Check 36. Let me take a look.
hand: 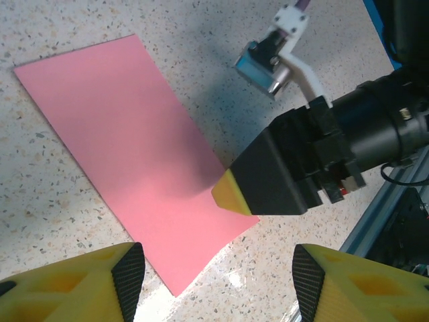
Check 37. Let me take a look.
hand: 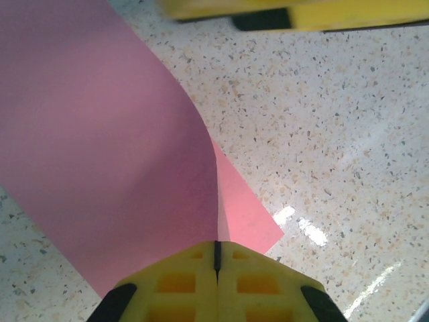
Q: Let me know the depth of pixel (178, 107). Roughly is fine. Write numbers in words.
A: one hundred fifty millimetres
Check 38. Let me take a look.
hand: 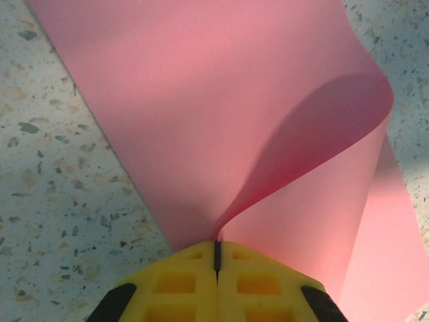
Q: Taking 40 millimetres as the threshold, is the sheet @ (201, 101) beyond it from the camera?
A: yep
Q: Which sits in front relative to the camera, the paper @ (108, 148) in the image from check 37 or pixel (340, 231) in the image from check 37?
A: the paper @ (108, 148) in the image from check 37
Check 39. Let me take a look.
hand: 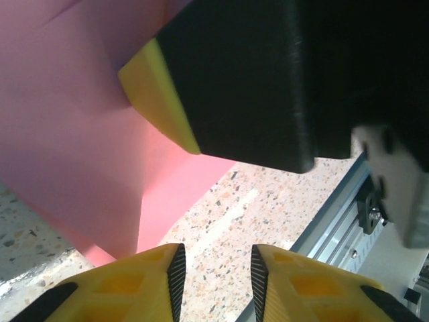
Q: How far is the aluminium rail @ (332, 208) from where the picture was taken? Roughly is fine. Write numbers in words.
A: two hundred forty-eight millimetres
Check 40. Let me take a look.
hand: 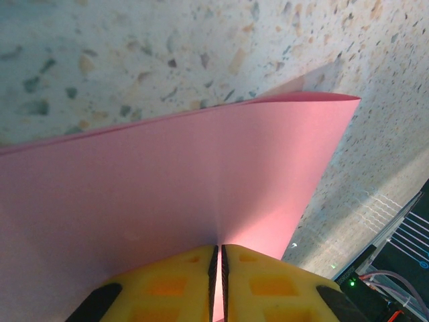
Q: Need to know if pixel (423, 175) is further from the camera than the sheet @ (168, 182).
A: yep
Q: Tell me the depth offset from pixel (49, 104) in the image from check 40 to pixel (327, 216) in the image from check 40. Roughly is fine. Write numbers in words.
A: one hundred thirty-two millimetres
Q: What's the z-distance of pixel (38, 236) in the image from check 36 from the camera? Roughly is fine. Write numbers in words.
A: one hundred sixty-four millimetres
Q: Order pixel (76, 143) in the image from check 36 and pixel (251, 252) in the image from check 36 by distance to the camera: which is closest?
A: pixel (76, 143) in the image from check 36
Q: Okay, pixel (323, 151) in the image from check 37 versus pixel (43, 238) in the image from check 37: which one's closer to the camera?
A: pixel (43, 238) in the image from check 37
